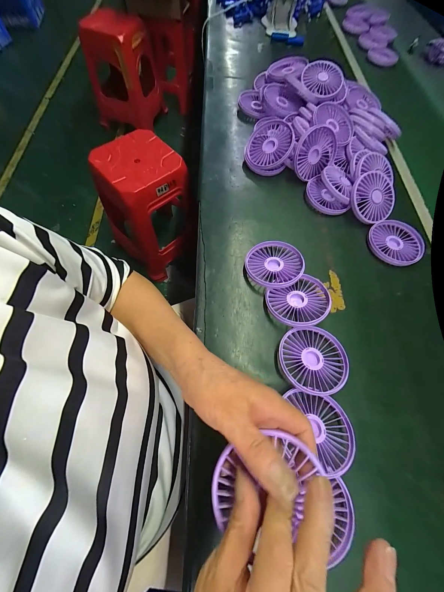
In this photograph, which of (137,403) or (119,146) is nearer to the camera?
(137,403)

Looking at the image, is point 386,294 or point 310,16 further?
point 310,16

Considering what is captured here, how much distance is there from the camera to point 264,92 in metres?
0.51

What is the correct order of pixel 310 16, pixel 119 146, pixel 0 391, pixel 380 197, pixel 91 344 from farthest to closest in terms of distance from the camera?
pixel 310 16
pixel 119 146
pixel 380 197
pixel 91 344
pixel 0 391

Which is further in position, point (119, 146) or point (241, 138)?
point (119, 146)

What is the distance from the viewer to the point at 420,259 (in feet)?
1.19

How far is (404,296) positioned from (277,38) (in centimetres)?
84.1

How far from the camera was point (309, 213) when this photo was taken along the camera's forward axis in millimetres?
415

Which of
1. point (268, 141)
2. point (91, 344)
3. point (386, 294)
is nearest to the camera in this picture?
point (91, 344)

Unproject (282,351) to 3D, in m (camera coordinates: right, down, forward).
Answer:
(0.080, 0.074, 0.294)

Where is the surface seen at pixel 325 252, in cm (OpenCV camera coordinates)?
(17.6, -7.5, 37.7)

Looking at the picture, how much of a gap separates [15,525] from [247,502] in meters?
0.13

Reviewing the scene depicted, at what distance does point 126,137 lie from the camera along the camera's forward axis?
0.78m

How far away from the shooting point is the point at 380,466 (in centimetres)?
25.7

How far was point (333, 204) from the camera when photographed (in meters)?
0.42

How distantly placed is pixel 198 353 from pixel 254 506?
113 mm

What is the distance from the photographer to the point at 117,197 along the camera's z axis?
78.7cm

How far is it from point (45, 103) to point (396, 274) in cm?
199.0

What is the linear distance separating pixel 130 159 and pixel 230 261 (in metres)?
0.67

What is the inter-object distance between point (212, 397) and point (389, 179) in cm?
49.8

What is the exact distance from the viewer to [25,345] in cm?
14.4

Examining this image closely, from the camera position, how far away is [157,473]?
0.837ft

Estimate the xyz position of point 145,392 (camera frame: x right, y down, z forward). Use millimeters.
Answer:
(-76, 95, 218)
